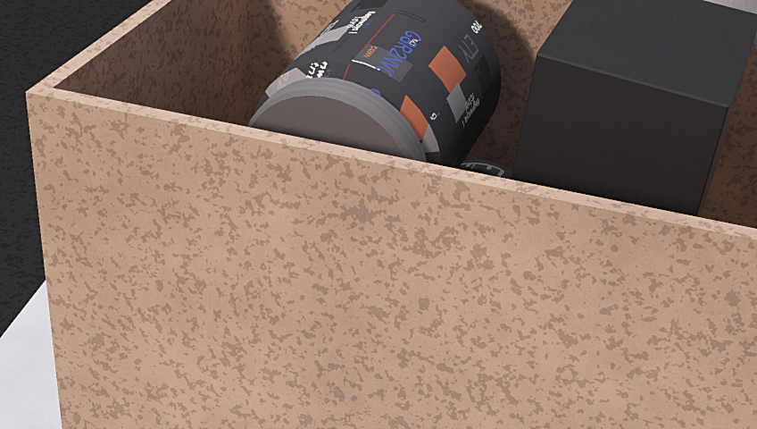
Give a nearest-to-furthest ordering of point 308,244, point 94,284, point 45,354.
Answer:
point 308,244
point 94,284
point 45,354

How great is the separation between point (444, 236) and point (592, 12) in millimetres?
131

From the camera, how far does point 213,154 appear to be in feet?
1.74

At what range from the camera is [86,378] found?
0.61 metres

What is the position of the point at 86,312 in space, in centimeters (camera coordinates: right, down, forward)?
(-12.3, 4.1, 59.4)

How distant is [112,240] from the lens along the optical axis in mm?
569

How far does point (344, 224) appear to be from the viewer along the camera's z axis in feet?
1.72

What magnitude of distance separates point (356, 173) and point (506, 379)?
98mm

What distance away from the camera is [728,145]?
26.17 inches

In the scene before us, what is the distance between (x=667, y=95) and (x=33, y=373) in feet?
1.29

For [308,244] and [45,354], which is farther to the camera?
[45,354]

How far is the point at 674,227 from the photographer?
47.7 cm

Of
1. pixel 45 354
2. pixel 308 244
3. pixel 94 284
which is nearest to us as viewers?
pixel 308 244

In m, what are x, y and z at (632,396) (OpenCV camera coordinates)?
(0.093, 0.067, 0.516)

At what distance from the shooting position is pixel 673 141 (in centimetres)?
53.7

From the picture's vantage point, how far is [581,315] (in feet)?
1.66

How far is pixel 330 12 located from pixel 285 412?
0.729 ft

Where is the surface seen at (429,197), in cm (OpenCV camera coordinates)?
(1.8, -0.6, 50.6)

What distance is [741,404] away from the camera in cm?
50.1

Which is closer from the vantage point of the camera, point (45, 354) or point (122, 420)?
point (122, 420)

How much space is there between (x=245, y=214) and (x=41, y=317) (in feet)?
0.99

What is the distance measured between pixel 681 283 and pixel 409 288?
102 millimetres
